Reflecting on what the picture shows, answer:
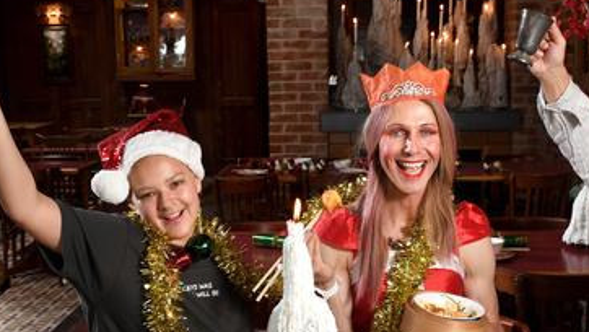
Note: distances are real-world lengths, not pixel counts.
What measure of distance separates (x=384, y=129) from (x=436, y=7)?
353 inches

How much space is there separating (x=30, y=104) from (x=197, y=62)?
276 centimetres

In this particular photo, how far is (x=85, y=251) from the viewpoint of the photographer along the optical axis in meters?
2.04

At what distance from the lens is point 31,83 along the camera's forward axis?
499 inches

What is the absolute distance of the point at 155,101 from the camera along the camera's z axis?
39.2 ft

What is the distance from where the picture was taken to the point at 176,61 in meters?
11.9

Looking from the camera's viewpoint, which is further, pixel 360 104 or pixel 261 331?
pixel 360 104

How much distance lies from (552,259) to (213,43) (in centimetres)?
923

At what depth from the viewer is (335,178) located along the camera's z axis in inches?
214

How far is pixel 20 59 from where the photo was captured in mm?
12642

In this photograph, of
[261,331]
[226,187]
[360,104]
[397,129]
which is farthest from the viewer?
[360,104]

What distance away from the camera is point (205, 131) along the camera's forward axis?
475 inches

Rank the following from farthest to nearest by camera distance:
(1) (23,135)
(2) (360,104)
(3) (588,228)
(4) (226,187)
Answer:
(1) (23,135)
(2) (360,104)
(4) (226,187)
(3) (588,228)

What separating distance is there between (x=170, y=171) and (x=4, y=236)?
14.8ft

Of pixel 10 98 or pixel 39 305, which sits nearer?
pixel 39 305

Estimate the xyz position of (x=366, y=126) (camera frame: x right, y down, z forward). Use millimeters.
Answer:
(197, -108, 2206)

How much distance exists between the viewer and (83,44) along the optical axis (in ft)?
40.8

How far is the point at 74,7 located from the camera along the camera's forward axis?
12375 millimetres

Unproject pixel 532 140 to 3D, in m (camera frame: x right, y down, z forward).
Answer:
(2.26, -0.24, 7.57)

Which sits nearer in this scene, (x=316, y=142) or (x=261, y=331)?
(x=261, y=331)

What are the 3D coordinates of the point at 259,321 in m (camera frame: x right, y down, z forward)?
(-0.12, 0.55, 2.88)

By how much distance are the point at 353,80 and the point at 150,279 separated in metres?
5.54

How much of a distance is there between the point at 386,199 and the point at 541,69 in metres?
0.55
